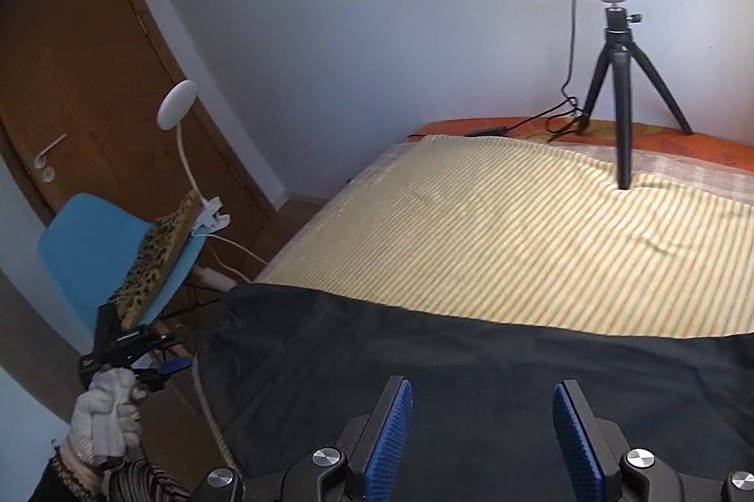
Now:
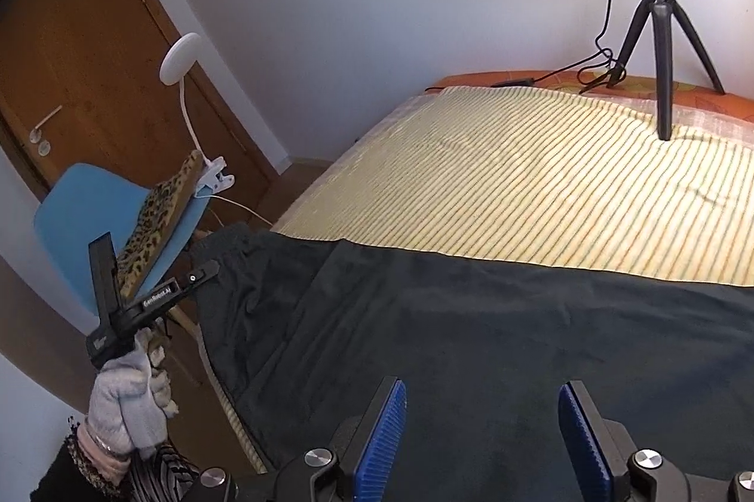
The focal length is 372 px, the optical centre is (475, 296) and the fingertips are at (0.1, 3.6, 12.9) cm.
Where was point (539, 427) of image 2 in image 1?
[480, 473]
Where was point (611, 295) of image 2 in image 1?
[552, 350]
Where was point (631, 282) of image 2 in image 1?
[572, 337]
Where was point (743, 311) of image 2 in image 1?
[679, 363]
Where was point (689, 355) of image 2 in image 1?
[622, 407]
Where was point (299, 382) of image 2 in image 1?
[280, 420]
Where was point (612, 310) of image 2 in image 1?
[551, 365]
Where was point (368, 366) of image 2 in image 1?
[339, 410]
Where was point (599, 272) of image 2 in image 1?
[543, 328]
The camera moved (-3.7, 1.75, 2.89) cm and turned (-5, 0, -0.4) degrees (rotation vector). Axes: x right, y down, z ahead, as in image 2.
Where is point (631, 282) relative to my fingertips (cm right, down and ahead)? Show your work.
Match in image 1: (572, 337)
Lens distortion: too large to triangulate
Depth ≈ 23.9 cm
Right of the camera ≈ 10.7 cm
Down from the camera ≈ -1.0 cm
From the fingertips = (right, down, depth) - fingertips = (10.7, -1.0, 23.9) - (0.1, 3.6, 12.9) = (10.6, -4.6, 11.0) cm
If I closed now, would that point be between the fingertips? no
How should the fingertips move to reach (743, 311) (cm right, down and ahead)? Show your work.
Match in image 1: (679, 363)
Lens distortion: too large to triangulate
Depth ≈ 19.5 cm
Right of the camera ≈ 17.4 cm
Down from the camera ≈ 0.9 cm
From the fingertips = (right, down, depth) - fingertips = (17.4, 0.9, 19.5) - (0.1, 3.6, 12.9) = (17.3, -2.7, 6.6) cm
If I closed now, would that point be between the fingertips? no
